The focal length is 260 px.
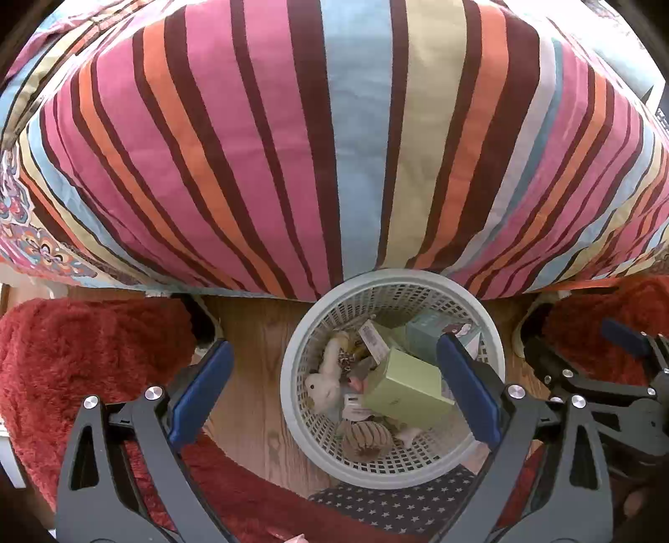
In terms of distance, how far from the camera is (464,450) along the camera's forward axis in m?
0.204

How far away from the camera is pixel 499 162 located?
4.97 inches

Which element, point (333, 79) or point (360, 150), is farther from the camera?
point (360, 150)

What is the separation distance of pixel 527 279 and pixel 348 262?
249 millimetres

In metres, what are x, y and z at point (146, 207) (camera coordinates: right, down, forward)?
(-0.148, -0.050, 0.160)

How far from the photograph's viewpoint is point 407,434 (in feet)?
0.914

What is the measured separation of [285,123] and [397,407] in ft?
0.833

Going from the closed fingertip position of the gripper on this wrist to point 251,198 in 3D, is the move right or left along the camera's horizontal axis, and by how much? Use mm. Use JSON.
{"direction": "left", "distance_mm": 56}

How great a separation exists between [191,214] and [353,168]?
124 millimetres

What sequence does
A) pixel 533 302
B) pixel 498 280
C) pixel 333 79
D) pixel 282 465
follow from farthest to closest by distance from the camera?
pixel 533 302 → pixel 282 465 → pixel 498 280 → pixel 333 79

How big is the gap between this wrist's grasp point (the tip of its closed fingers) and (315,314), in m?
0.126

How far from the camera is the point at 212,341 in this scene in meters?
0.448

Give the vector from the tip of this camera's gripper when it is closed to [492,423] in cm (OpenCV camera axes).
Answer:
(4.9, 1.2, -7.3)

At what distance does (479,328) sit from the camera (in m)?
0.253

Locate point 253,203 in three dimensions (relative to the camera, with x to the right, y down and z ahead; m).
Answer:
(-0.056, -0.047, 0.168)

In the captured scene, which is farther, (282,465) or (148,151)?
(282,465)

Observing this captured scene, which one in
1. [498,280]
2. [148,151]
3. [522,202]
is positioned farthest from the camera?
[498,280]

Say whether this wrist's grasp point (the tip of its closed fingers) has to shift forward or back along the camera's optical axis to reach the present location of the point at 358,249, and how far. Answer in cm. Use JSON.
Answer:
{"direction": "forward", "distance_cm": 7.7}

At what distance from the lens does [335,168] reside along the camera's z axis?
0.475ft

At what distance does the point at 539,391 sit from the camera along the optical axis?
0.402 meters

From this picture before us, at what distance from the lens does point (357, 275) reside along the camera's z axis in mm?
264

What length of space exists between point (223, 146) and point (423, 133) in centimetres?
11.3

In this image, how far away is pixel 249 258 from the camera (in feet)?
0.767

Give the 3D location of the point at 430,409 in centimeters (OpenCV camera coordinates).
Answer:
(9.5, 13.6, 21.5)

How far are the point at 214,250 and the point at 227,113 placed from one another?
137 millimetres

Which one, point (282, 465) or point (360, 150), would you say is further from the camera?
point (282, 465)

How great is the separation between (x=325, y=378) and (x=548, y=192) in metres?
0.278
